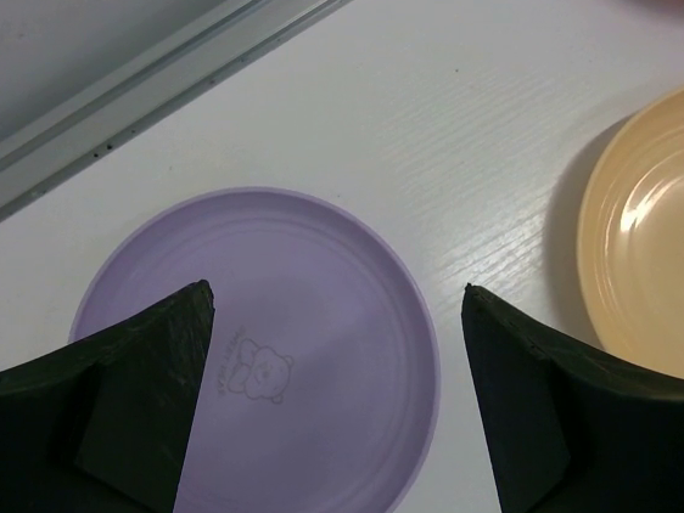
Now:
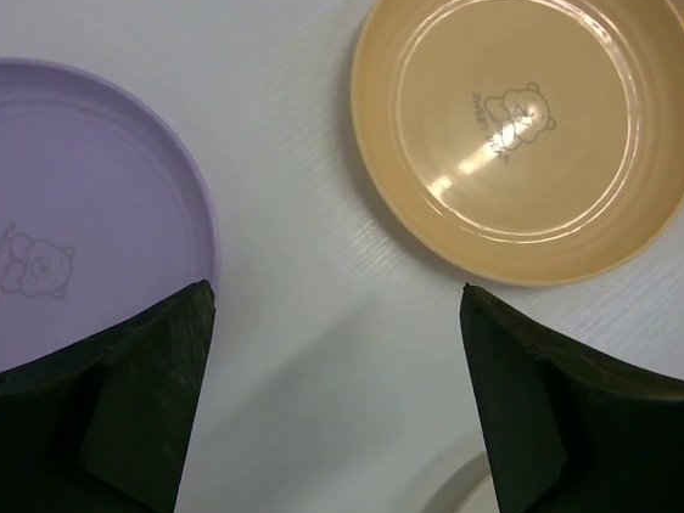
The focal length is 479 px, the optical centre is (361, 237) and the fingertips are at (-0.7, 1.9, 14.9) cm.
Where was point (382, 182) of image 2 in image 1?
[593, 315]
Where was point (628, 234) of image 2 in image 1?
out of view
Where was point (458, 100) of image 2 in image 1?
[676, 243]
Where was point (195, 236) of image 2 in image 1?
[409, 354]
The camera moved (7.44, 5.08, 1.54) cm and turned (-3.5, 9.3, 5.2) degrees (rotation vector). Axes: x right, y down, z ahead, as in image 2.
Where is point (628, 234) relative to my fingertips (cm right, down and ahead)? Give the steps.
Same point in image 1: out of view, so can't triangulate
Depth: about 27.0 cm
Right of the camera: about 15.2 cm
Down from the camera: about -0.2 cm
From the fingertips = (right, down, depth) - fingertips = (15.2, -0.2, 27.0) - (-0.7, 1.9, 14.9) = (15.9, -2.1, 12.1) cm
Would the fingertips close on that exact spot? no
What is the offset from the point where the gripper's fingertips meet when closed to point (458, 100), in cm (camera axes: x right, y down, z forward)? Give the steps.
Same point in image 1: (676, 243)
Lens distortion: small
Without the rotation = (676, 243) rotated by (3.5, -9.3, -5.2) degrees = (573, 192)
Parallax in x = 573 - 458 = 115 px
Pixels from centre = 573 - 361 = 212 px
Depth = (focal length * move right - pixels from centre * move ahead) / parallax = (479 * 7.44 - 212 * 1.54) / 115 = (3563.76 - 326.48) / 115 = 3237.28 / 115 = 28.2 cm
Right of the camera = (x - centre x) * depth / focal length = (458 - 361) * 28.2 / 479 = 5.7 cm
Down from the camera = (y - centre y) * depth / focal length = (100 - 237) * 28.2 / 479 = -8.1 cm
From the fingertips = (right, down, depth) - fingertips = (5.7, -8.1, 28.2) - (-0.7, 1.9, 14.9) = (6.4, -10.0, 13.3) cm
Would the fingertips close on that exact spot? no
